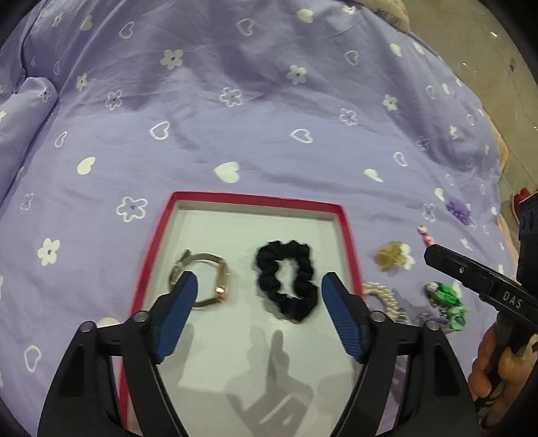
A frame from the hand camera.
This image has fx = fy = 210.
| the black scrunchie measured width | 0.052 metres |
